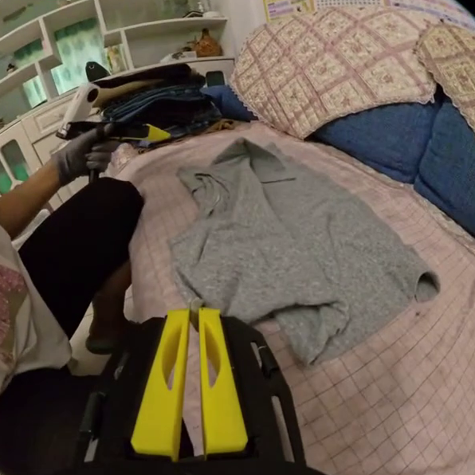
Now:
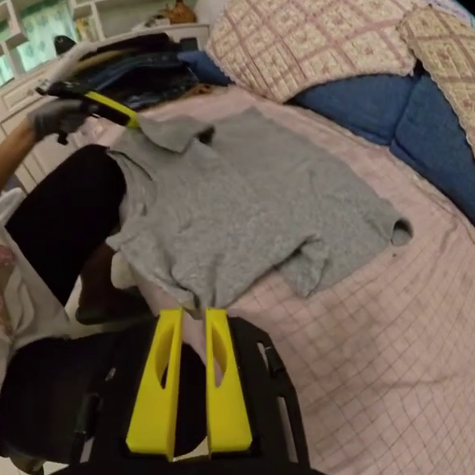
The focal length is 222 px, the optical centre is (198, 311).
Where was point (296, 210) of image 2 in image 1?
[311, 260]
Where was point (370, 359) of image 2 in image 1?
[376, 445]
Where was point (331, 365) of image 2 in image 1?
[330, 448]
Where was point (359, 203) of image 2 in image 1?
[382, 252]
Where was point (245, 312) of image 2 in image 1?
hidden
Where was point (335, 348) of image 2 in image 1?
[337, 429]
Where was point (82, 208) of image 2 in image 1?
[93, 242]
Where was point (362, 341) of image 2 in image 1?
[370, 420]
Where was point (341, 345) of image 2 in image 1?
[345, 425]
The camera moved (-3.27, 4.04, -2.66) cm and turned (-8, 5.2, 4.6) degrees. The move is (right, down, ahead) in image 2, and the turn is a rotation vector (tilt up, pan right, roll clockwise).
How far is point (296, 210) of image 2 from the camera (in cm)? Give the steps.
Same point in image 1: (311, 260)
Lens distortion: too large to triangulate
Depth ≈ 35.2 cm
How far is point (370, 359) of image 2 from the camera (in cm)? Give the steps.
Same point in image 1: (376, 445)
Lens distortion: too large to triangulate
Depth ≈ 23.8 cm
